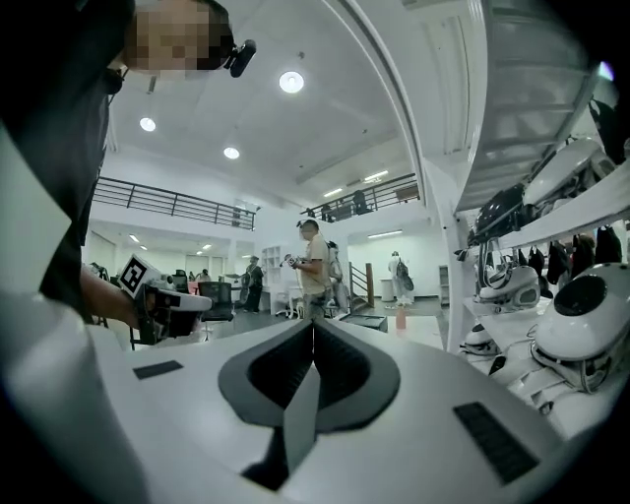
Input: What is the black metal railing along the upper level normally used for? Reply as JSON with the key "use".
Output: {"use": "keeping people from falling off the edge"}
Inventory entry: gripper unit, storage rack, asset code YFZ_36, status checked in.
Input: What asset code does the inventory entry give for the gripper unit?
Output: YFZ_36
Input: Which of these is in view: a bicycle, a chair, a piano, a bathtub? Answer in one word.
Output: Chair
Input: Which is farther out, the surface at (x=283, y=165) or the spot seen at (x=402, y=318)?
Output: The surface at (x=283, y=165).
Input: Given the surface at (x=296, y=178) and the surface at (x=388, y=156), return the one closer to the camera.
Output: The surface at (x=388, y=156).
Input: between the surface at (x=262, y=138) and the surface at (x=387, y=162) which is further from camera
Output: The surface at (x=387, y=162).
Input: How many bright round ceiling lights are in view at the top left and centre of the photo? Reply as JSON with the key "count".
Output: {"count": 3}
Input: Range to the surface at (x=436, y=138) (metres)?
Output: ~1.12 metres.
